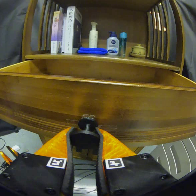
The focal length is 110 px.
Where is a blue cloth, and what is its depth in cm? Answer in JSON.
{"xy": [92, 51], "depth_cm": 46.0}
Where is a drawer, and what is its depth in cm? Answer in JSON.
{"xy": [98, 102], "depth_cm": 14.2}
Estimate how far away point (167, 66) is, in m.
0.27
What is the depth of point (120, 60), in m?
0.29
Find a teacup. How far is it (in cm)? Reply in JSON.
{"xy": [139, 50], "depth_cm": 48.6}
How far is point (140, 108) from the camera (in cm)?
14.1
